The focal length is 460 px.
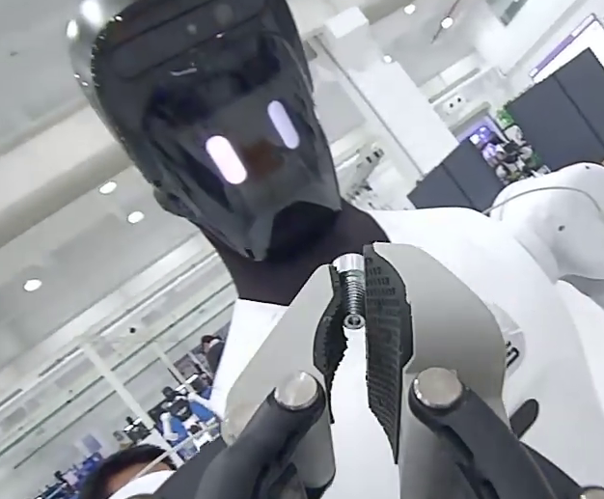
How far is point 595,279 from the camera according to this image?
0.436 metres

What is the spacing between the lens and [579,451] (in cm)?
31.5

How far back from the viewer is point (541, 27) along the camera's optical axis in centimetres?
582.1

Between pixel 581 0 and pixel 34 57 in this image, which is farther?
pixel 581 0

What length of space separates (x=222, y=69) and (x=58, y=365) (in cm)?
660.1

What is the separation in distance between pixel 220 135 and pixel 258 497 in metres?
0.306

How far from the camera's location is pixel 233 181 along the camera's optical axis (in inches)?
14.30

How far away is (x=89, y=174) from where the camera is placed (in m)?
4.476

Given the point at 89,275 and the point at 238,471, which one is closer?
the point at 238,471

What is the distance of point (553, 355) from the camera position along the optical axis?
30.8 centimetres

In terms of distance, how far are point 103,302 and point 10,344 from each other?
3.544ft

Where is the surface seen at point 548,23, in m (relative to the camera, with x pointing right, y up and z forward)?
(3.187, 3.044, 5.765)

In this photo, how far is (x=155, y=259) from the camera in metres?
6.274

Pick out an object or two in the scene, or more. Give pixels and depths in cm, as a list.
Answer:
- small silvery screw (351, 291): 12.5 cm

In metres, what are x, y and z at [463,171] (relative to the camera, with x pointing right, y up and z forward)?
(1.337, 0.680, 3.885)

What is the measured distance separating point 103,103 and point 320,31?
16.156ft

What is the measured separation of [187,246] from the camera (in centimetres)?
636.1
